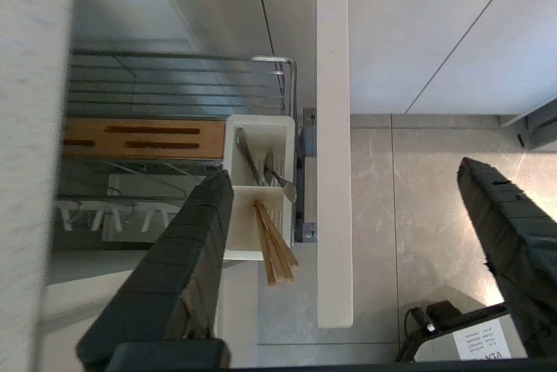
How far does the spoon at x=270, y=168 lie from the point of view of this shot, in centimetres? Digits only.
43.7
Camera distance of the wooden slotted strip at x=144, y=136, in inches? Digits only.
15.8
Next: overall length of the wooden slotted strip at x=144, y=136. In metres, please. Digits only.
0.197
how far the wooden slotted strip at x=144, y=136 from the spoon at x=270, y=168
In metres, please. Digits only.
0.156
